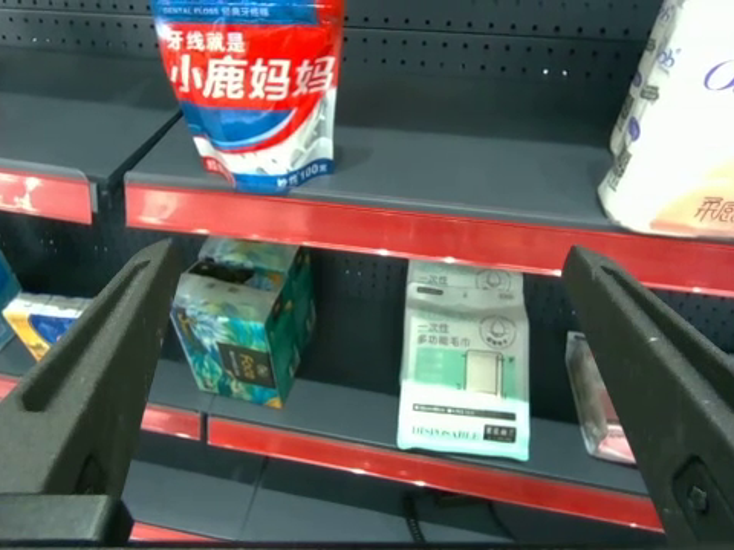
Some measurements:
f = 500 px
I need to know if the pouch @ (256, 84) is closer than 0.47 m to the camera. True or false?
true
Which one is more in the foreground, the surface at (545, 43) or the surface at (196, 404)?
surface at (545, 43)
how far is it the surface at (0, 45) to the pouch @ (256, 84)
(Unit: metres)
0.513
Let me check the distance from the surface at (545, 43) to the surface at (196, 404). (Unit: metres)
0.611
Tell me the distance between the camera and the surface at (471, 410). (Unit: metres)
0.652
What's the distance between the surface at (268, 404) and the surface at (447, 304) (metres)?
0.279
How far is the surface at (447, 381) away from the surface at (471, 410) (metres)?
0.047
